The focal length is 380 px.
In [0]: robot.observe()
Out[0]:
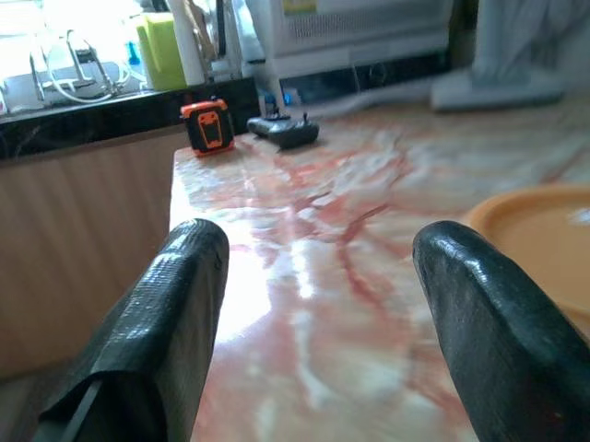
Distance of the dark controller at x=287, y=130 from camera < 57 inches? yes
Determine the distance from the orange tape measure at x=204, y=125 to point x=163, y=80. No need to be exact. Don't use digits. nineteen inches
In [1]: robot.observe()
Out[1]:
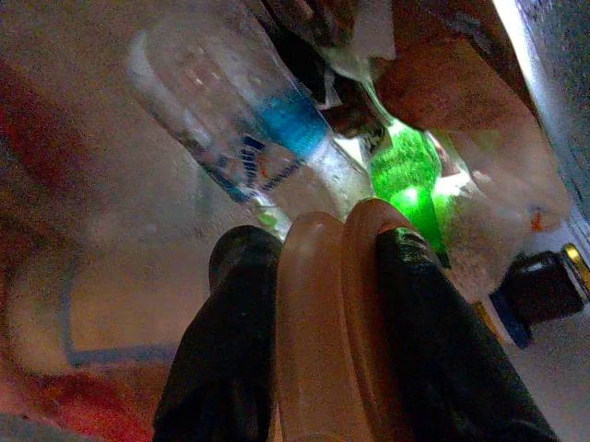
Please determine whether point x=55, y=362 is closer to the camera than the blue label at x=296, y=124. no
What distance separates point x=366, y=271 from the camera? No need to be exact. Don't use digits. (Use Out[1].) three inches
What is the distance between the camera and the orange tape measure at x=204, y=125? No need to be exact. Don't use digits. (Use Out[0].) twenty-five inches
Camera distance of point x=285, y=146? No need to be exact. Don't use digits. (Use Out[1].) six inches
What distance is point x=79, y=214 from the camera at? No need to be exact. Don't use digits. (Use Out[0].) forty-five inches
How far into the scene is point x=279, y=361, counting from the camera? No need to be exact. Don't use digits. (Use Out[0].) eight inches
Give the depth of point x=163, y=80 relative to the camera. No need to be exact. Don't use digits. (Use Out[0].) forty inches
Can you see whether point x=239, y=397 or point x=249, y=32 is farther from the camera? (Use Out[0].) point x=249, y=32
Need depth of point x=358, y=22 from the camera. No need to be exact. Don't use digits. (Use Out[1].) eight inches
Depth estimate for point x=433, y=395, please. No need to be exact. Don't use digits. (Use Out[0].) six inches
